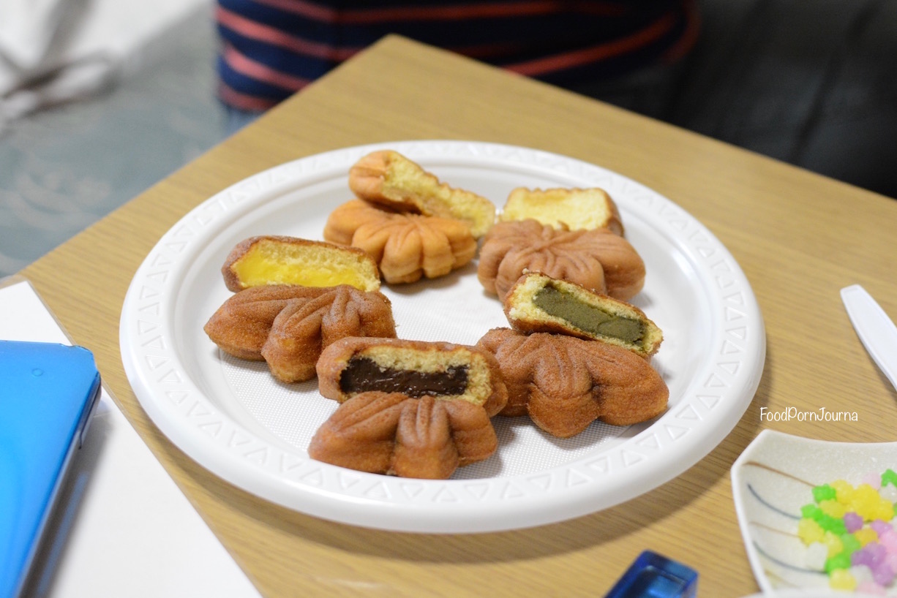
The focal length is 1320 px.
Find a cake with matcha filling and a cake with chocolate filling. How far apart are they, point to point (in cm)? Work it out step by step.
Cake with matcha filling: at (579, 313), depth ≈ 47.8 cm
Cake with chocolate filling: at (411, 371), depth ≈ 44.3 cm
Gap across the image ≈ 6.3 cm
Depth gap = 47.8 − 44.3 = 3.5 cm
Straight-line distance = √(gap across the image² + depth gap²) = √(6.3² + 3.5²) = 7.2 cm
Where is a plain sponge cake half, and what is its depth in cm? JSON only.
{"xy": [417, 191], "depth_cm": 54.4}
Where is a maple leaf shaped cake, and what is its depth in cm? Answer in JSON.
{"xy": [404, 436], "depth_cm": 42.5}
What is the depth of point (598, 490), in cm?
41.4
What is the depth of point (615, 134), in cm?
62.0
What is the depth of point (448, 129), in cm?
61.7
